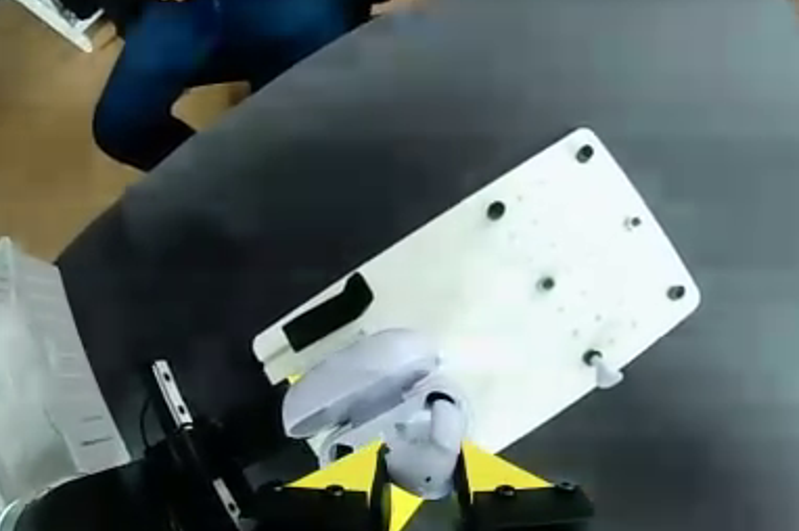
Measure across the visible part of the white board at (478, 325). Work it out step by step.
True span ≈ 15.9 cm
Edge pixels: (418, 228), (540, 423)
Apparent span = sqrt((540 - 418)^2 + (423 - 228)^2) = 230 px
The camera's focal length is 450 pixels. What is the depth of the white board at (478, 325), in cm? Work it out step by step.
Depth = focal length * true span / apparent span = 450 * 15.9 / 230 = 31.1 cm
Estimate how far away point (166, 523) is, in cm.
13.0
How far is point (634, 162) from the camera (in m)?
0.307
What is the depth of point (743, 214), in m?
0.298
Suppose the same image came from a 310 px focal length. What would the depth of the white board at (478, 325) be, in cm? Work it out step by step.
Depth = focal length * true span / apparent span = 310 * 15.9 / 230 = 21.4 cm
